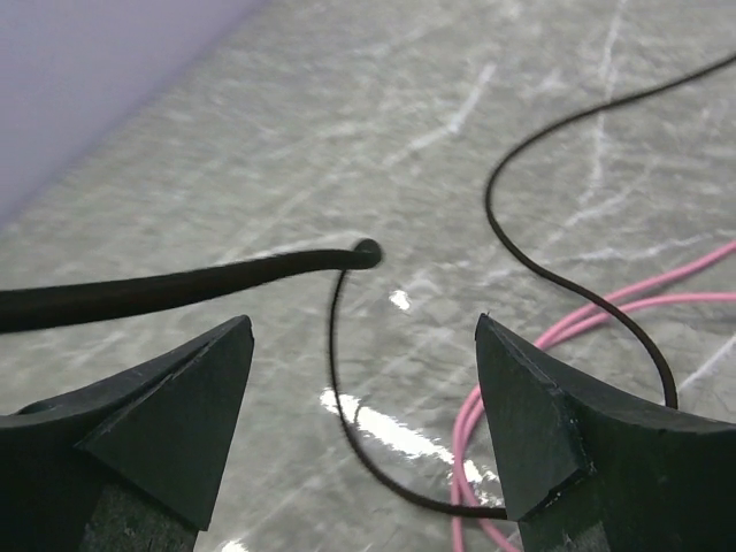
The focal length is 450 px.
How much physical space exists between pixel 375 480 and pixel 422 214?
0.603 ft

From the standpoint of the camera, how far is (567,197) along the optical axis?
0.985ft

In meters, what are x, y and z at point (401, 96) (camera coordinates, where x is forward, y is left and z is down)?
(0.438, -0.024, -0.172)

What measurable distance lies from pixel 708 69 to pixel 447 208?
8.72 inches

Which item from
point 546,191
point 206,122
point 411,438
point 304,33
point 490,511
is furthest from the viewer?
point 304,33

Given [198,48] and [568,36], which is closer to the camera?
[568,36]

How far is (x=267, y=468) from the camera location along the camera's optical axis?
24.9cm

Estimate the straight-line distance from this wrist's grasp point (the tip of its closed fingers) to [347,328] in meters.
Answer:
0.142

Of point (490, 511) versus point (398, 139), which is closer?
point (490, 511)

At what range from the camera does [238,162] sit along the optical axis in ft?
1.495

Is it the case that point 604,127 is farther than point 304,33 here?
No

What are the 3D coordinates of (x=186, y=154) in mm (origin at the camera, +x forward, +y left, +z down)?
(501, 211, -133)

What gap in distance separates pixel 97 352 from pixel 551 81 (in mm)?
431

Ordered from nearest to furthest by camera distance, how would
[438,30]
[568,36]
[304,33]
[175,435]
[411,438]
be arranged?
1. [175,435]
2. [411,438]
3. [568,36]
4. [438,30]
5. [304,33]

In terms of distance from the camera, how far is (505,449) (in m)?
0.114

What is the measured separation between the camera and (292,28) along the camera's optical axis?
2.082 feet

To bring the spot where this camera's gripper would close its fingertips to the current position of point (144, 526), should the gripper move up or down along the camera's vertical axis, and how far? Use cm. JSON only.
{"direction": "down", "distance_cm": 2.9}

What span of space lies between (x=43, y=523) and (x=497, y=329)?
0.351 ft

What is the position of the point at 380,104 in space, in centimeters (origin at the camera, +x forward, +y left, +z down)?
(44.1, -0.3, -16.6)

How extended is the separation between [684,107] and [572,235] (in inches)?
5.49

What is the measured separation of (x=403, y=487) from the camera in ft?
0.726

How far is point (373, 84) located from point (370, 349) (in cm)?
31.0

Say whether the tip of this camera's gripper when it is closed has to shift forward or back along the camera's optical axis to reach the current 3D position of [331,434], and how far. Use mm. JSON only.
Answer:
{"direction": "forward", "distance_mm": 100}

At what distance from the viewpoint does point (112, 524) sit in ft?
0.246

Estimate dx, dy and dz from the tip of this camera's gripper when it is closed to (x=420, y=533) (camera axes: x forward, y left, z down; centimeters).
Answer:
(5.8, -2.5, 10.1)

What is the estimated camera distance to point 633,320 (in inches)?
9.28

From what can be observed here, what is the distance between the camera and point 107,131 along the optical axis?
0.608 m
